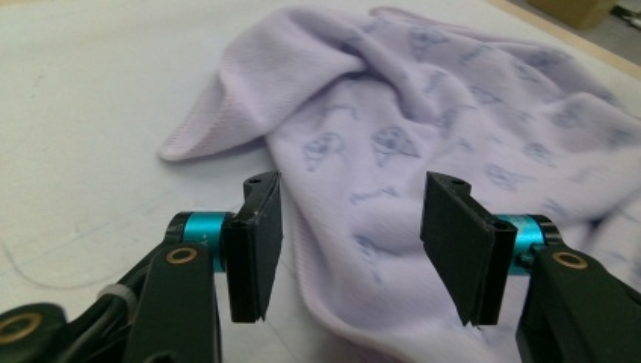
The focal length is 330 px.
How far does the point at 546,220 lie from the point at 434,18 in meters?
0.312

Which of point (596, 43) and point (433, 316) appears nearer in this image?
point (433, 316)

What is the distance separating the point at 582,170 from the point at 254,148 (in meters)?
0.187

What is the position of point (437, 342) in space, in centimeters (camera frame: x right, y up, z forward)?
(3.8, -5.2, 10.6)

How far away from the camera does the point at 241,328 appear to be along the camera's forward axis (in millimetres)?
123

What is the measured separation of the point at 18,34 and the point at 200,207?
182 millimetres

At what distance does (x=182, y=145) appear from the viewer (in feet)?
0.555

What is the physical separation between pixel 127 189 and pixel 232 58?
3.60 inches

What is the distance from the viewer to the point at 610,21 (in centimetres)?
231.2

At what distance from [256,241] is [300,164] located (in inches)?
3.43

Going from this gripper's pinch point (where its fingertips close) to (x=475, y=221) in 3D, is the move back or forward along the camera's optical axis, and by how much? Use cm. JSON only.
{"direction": "back", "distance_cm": 3.9}

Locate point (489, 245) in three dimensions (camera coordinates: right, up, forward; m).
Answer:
(0.036, -0.014, 0.070)

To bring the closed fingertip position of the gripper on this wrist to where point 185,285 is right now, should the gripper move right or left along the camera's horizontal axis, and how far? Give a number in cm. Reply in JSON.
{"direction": "left", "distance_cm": 3.4}

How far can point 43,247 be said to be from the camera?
12.9 centimetres

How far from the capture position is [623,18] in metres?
2.383

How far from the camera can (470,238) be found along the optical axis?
7.5 cm

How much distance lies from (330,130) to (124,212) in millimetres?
103

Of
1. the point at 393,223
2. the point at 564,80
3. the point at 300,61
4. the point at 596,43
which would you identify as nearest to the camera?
the point at 393,223

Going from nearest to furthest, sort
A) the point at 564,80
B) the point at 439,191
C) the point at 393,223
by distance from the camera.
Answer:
1. the point at 439,191
2. the point at 393,223
3. the point at 564,80

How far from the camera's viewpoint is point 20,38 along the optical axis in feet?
0.675

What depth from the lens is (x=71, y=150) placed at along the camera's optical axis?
160mm

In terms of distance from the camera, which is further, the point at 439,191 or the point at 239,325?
the point at 239,325

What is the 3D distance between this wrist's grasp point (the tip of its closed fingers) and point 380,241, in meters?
0.026

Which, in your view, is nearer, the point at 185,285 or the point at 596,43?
the point at 185,285

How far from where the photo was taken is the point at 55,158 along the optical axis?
155 millimetres

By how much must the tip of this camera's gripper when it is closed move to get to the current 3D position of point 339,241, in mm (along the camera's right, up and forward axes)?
(-3, -15, 8)

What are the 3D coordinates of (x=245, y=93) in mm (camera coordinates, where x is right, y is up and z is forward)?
(-39, 46, 172)
